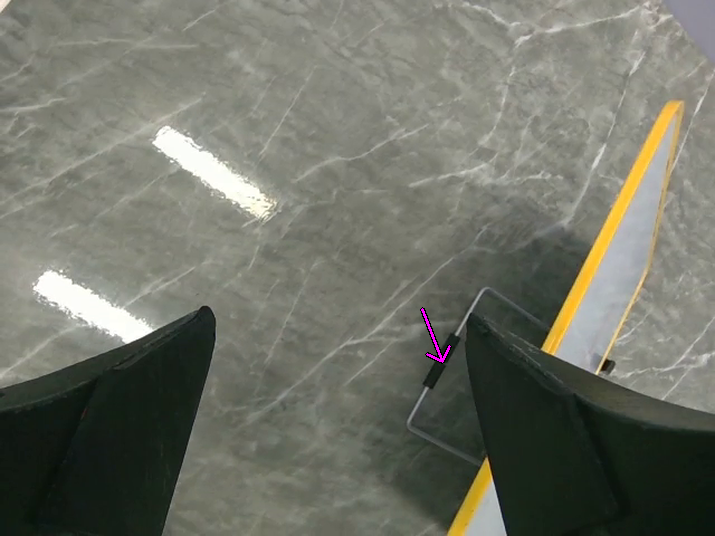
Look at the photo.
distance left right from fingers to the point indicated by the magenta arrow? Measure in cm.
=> 9 cm right
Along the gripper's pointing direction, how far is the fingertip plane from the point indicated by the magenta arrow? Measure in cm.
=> 12 cm
